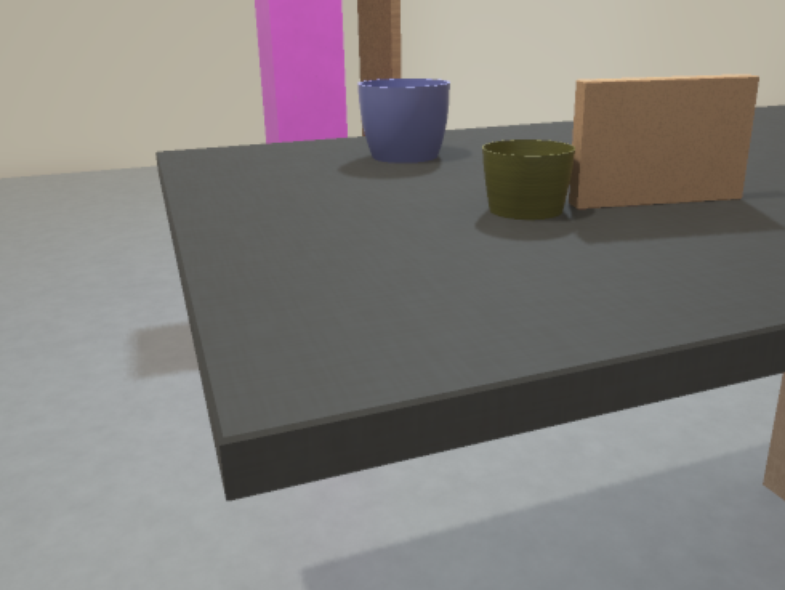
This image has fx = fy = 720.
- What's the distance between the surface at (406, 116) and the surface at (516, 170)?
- 9 in
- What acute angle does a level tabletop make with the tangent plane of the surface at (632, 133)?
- 90°
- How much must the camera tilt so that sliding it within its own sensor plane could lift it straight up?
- 22°
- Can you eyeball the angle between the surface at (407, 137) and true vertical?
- 12°
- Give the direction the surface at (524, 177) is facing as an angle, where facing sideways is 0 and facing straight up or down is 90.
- 7°
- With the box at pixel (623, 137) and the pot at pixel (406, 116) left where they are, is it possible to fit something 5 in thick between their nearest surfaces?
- Yes
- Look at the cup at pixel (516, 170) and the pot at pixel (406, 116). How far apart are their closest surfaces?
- 7 in
